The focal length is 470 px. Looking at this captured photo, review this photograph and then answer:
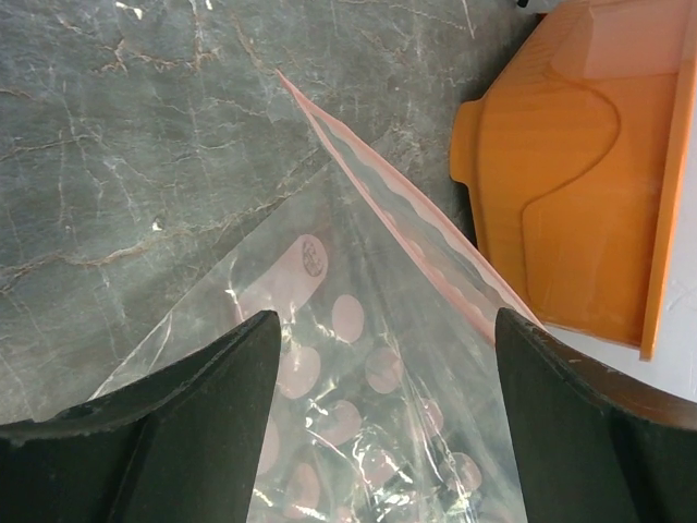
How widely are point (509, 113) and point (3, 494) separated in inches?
14.34

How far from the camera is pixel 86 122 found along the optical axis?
0.162 metres

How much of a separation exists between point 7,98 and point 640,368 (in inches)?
30.97

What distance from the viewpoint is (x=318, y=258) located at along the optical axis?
266 millimetres

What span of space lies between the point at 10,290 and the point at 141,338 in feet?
0.156

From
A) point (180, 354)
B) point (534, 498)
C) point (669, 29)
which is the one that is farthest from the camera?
point (669, 29)

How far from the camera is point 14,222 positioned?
150mm

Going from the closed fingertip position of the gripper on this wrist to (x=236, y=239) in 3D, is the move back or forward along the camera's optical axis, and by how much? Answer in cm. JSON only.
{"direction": "forward", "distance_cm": 7.0}

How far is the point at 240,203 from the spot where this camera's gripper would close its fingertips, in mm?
101

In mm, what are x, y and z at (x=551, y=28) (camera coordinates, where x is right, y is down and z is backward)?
(200, -230, -445)

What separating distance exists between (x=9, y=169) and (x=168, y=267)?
6.1 centimetres

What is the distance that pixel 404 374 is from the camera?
367mm

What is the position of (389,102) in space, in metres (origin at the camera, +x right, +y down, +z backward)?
(0.027, -0.103, -0.303)

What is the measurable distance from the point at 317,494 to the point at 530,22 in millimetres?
512

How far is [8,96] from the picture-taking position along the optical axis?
14.4cm

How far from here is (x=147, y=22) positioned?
172 millimetres

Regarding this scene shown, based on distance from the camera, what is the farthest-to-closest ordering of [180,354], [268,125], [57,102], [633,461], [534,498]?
1. [268,125]
2. [180,354]
3. [57,102]
4. [534,498]
5. [633,461]

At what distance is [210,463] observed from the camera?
95 millimetres

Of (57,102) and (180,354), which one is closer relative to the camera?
(57,102)

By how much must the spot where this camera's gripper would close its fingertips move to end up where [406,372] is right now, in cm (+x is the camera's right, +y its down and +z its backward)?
(3.4, 6.8, -22.0)

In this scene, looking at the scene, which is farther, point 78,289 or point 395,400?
point 395,400

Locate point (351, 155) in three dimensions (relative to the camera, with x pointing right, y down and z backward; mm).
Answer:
(2, -62, -277)

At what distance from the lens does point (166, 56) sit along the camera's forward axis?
7.08 inches

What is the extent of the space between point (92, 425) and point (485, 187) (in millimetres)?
346

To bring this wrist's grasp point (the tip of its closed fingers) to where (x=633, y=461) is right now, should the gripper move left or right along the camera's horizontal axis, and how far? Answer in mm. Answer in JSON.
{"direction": "right", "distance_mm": 27}

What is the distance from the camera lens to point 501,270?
1.380 feet

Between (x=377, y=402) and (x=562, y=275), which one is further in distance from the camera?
(x=562, y=275)
